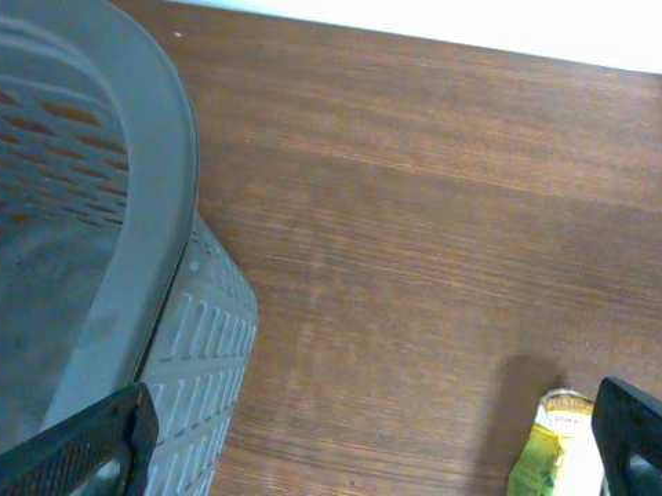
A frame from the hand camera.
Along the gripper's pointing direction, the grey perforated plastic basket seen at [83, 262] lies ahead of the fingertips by 266 mm.
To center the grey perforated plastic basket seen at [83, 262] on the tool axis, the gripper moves 254 mm left and 106 mm down.
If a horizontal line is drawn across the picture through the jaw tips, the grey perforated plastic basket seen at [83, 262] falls above it.
